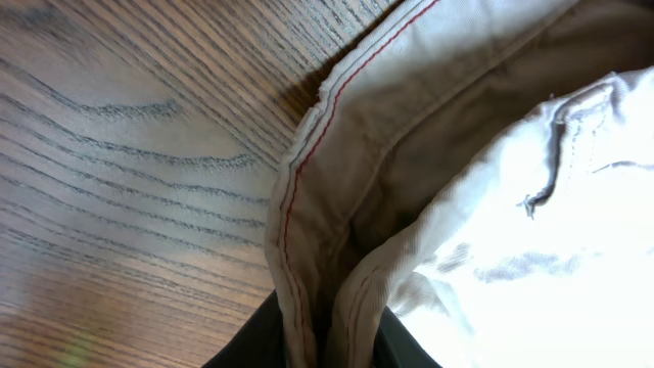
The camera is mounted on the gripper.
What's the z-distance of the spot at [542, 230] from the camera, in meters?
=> I'd say 0.16m.
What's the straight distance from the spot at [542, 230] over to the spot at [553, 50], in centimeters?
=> About 8cm.
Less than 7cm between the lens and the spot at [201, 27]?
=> No.
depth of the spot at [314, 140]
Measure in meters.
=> 0.12m from the camera.
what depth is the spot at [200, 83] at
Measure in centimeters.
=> The camera is 11cm from the spot at [200, 83].
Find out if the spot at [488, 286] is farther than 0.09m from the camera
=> Yes.
